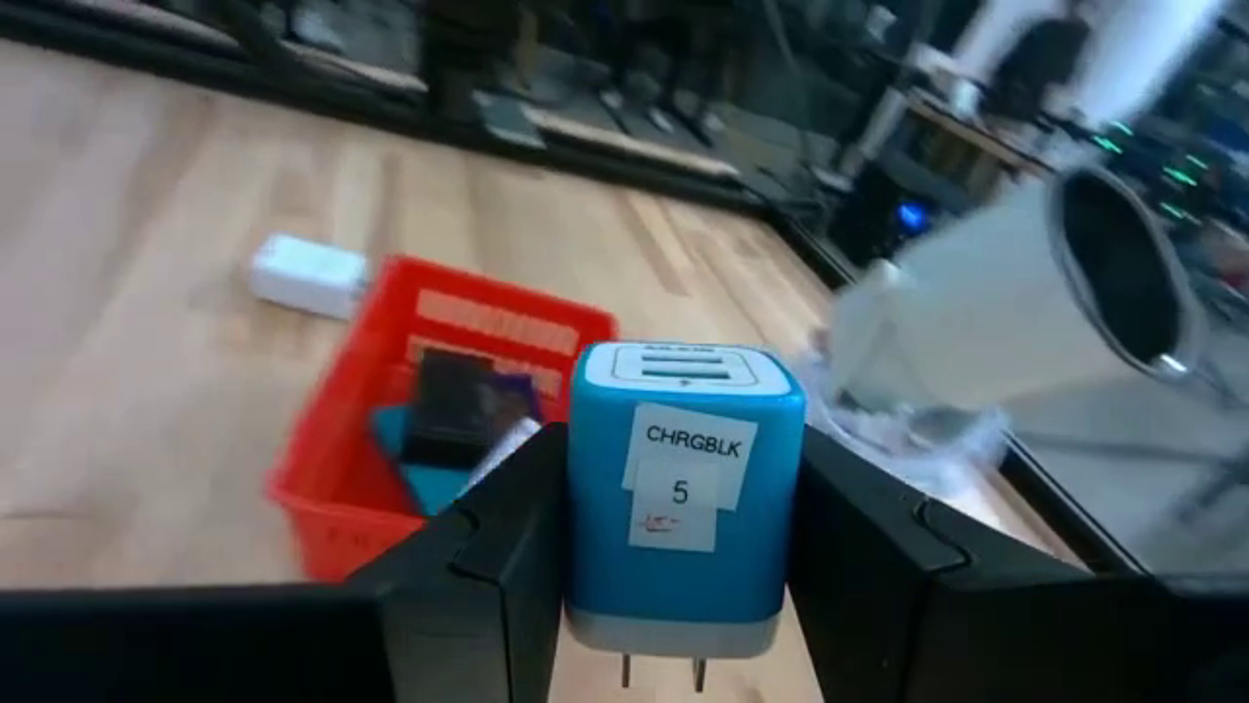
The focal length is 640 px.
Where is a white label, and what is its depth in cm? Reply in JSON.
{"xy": [678, 438], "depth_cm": 8.4}
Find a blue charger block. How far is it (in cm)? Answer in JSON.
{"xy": [436, 485], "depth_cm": 24.7}
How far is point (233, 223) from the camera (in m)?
0.375
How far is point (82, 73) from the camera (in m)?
0.458
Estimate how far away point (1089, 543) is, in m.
0.394
